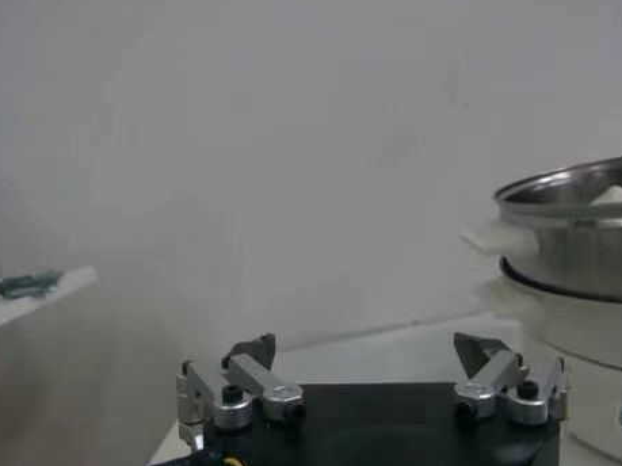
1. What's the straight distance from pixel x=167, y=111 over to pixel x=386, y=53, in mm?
351
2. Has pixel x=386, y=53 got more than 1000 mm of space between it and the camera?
no
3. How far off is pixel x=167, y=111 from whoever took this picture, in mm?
714
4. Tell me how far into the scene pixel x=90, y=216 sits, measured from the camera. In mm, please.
761
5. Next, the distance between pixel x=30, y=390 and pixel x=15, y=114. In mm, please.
485
